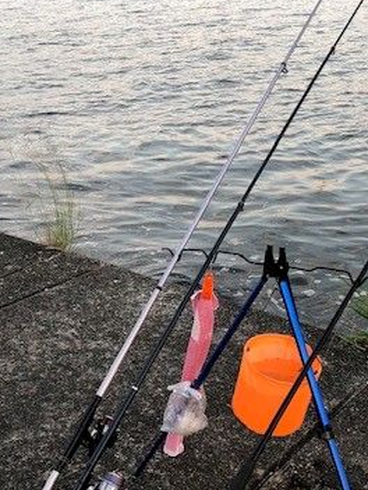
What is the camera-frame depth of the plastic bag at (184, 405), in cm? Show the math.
Edges: (184, 381), (184, 437)
Actual size across the view: about 20.6 cm
Size in pixels = 437 - 381 = 56 px
Focal length: about 670 px
Depth = focal length * actual size / size in pixels = 670 * 20.6 / 56 = 246.5 cm
